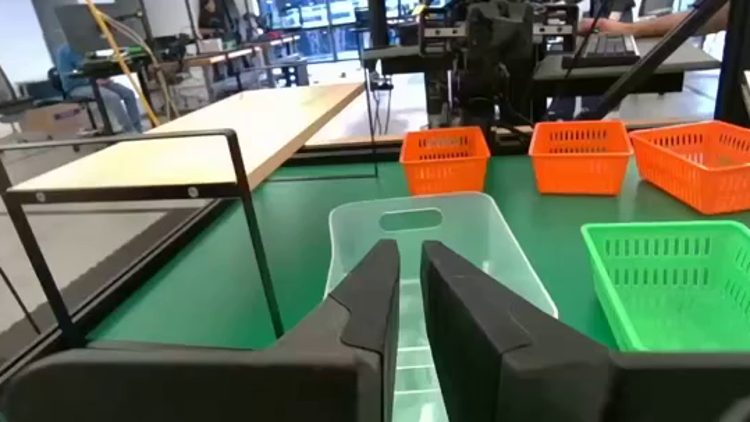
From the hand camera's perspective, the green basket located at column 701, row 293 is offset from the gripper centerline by 14.6 cm down.
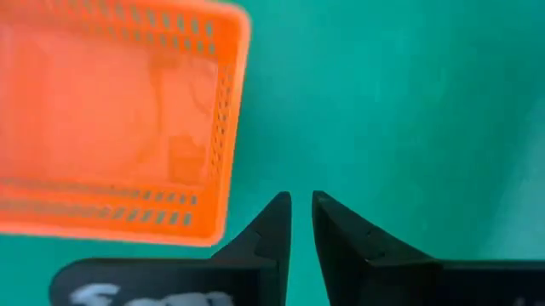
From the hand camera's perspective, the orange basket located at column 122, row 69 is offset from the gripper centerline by 4.6 cm up.
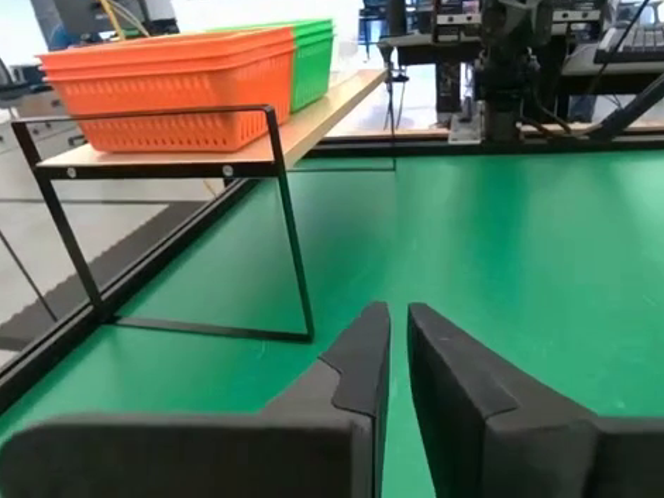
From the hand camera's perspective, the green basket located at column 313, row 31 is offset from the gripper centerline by 9.9 cm up.
